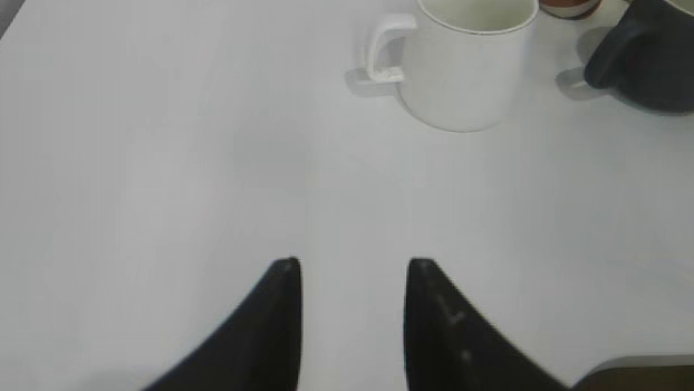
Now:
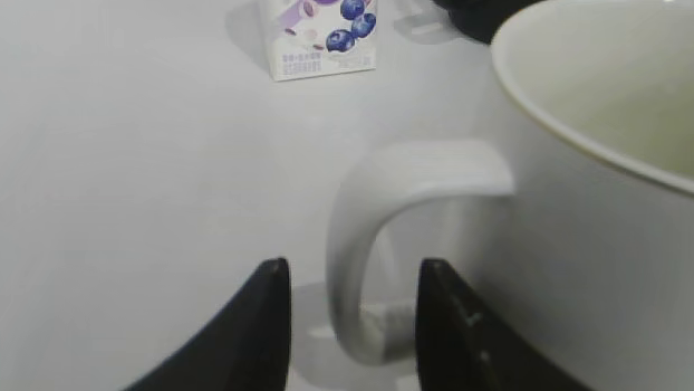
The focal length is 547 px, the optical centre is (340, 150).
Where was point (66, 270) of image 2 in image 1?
[264, 58]
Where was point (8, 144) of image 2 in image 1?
[221, 8]
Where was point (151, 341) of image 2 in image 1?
[301, 81]
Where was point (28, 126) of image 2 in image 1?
[227, 0]
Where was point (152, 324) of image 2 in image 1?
[300, 77]
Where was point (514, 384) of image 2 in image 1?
on the gripper
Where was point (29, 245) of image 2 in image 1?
[247, 49]
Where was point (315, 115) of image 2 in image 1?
[359, 2]
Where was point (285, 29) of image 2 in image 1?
out of view
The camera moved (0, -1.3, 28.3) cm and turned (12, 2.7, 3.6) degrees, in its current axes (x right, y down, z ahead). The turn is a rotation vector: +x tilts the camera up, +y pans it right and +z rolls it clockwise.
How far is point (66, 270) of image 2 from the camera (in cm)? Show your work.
In image 1: (264, 58)
Lens distortion: small
With the camera's turn undone = (264, 58) rotated by (-12, -2.7, -3.6) degrees = (237, 179)
Disparity in x = 237 - 66 = 171 px
Pixels from centre = 237 - 340 = -103 px
Depth = (focal length * move right - pixels from centre * move ahead) / disparity = (547 * 0 - (-103) * 28.3) / 171 = (0 - (-2914.9)) / 171 = 2914.9 / 171 = 17.0 cm
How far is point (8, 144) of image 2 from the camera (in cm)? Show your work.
In image 1: (221, 8)
Lens distortion: small
With the camera's turn undone = (221, 8) rotated by (-12, -2.7, -3.6) degrees = (193, 133)
Disparity in x = 193 - 8 = 185 px
Pixels from centre = 193 - 340 = -147 px
Depth = (focal length * move right - pixels from centre * move ahead) / disparity = (547 * 0 - (-147) * 28.3) / 185 = (0 - (-4160.1)) / 185 = 4160.1 / 185 = 22.5 cm
